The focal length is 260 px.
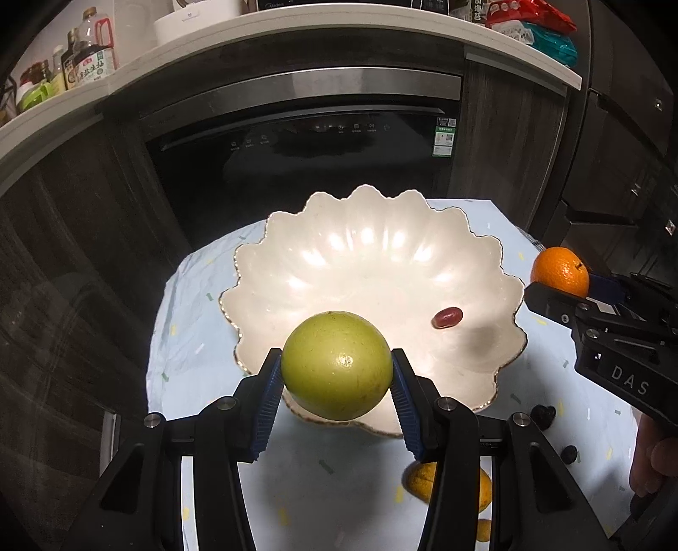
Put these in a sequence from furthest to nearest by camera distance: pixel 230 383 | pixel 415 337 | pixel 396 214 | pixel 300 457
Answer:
pixel 396 214 > pixel 415 337 > pixel 230 383 > pixel 300 457

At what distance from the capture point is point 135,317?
36.2cm

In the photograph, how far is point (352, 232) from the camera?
1.054 feet

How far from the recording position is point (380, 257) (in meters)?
0.318

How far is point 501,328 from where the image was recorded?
20.3 centimetres

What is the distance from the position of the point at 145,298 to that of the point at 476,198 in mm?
740

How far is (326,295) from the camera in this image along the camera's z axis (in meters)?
0.288

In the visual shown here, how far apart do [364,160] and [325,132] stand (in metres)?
0.092

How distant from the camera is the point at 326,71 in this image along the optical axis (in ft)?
0.996

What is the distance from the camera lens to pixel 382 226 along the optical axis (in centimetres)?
32.0

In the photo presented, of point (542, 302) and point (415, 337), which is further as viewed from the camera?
point (415, 337)

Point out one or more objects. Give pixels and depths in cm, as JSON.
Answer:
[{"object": "round green fruit", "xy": [337, 365], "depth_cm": 9.2}, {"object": "white scalloped bowl", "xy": [373, 237], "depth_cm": 32.2}, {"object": "dark red date", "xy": [447, 318], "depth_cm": 24.4}, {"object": "yellow-orange fruit", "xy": [424, 479], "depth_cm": 15.0}]

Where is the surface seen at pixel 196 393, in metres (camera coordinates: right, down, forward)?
(-0.138, 0.104, 0.218)

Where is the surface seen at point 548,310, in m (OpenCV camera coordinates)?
(0.118, 0.013, 0.109)

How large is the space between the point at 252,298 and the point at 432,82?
1.457ft

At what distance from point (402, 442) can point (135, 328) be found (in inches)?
17.42

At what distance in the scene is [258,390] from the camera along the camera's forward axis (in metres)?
0.083

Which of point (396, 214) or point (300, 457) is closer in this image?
point (300, 457)
